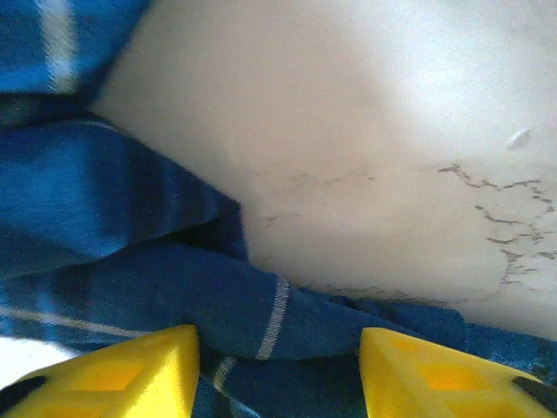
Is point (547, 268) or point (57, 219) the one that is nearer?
point (57, 219)

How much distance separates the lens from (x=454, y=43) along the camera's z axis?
0.243 feet

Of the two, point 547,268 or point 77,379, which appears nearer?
point 77,379

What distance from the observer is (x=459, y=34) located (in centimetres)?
7.3

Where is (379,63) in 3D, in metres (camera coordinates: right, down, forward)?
(0.023, -0.033, 0.076)

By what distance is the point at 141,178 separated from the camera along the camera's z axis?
80 millimetres

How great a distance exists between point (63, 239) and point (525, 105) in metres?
0.108

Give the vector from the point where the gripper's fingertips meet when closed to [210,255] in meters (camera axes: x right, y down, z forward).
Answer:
(-0.019, -0.024, 0.000)

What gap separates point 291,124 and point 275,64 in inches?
0.58

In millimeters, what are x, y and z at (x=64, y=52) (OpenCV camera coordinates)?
(-44, -33, 70)

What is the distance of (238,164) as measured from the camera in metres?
0.091

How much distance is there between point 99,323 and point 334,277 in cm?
7.0

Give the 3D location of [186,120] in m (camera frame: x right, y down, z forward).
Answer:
(-0.023, -0.023, 0.085)

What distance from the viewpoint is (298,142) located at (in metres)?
0.087

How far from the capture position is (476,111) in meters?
0.082

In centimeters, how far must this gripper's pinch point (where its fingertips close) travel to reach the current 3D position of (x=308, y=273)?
2.7

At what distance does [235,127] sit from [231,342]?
5.4cm

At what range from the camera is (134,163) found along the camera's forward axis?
0.080m

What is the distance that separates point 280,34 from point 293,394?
0.086 meters

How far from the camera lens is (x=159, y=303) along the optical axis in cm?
8.6

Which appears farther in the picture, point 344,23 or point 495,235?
point 495,235

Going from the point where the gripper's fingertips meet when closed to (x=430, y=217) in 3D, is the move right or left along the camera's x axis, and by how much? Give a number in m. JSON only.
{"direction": "right", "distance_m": 0.044}

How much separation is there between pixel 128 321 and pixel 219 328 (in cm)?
2.4

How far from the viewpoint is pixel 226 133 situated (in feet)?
0.284

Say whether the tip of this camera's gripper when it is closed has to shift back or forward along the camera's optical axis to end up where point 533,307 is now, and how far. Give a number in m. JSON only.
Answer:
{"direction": "forward", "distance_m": 0.026}
